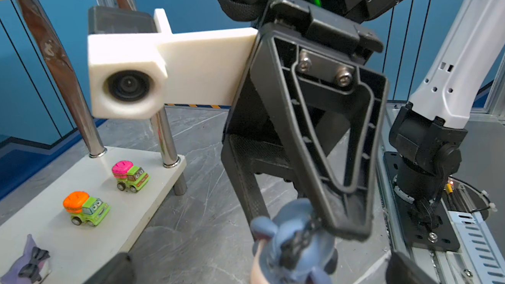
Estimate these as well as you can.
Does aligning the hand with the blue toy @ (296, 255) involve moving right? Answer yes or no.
yes
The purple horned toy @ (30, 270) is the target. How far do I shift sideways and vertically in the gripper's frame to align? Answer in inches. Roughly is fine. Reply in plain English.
To center the purple horned toy @ (30, 270) on the tool axis, the gripper moves 10 in to the left and 7 in down.
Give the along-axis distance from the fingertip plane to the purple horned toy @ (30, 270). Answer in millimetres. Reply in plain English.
Depth-wise, along the approach, the purple horned toy @ (30, 270) lies in front of the fingers by 112 mm.
